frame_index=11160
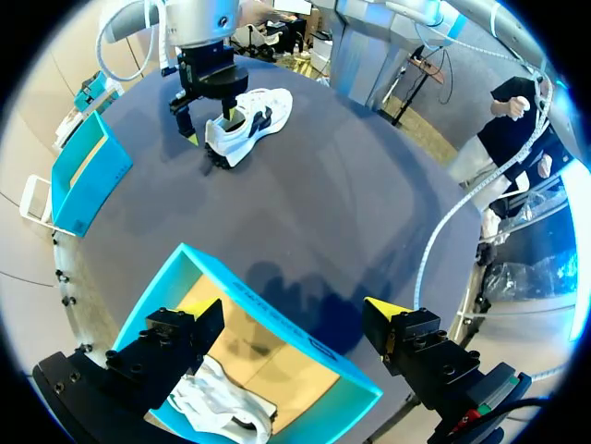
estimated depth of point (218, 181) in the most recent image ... 0.42 metres
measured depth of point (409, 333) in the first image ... 0.06 metres
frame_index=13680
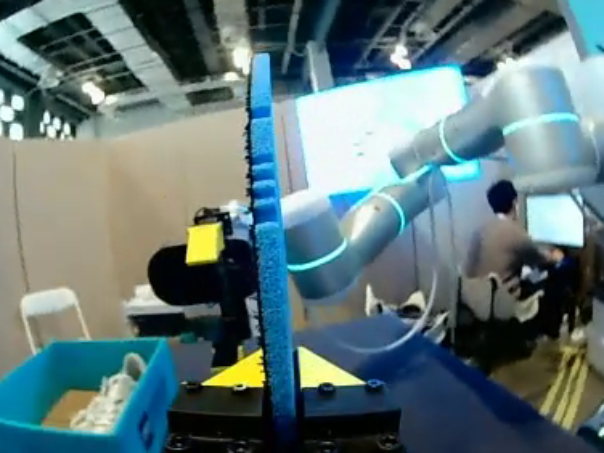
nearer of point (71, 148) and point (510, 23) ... point (71, 148)
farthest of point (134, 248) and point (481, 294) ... point (134, 248)
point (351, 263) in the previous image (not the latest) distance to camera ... 0.39 metres
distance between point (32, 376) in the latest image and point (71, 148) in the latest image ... 2.27 metres
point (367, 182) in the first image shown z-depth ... 0.45 metres
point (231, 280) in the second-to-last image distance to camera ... 0.28 metres
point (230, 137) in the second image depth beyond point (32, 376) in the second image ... 1.86 metres
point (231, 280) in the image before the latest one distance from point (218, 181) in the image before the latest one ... 0.24 metres
